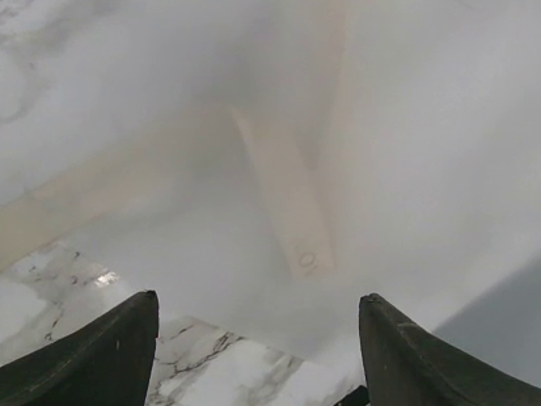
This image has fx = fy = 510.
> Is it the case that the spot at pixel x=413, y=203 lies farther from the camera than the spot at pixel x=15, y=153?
yep
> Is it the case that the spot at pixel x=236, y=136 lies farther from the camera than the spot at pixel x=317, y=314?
nope
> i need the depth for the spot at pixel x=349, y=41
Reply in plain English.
Somewhere near 263 millimeters.
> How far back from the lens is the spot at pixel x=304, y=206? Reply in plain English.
I'd say 281 millimeters.
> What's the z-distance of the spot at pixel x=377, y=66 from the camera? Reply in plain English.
271 millimeters.
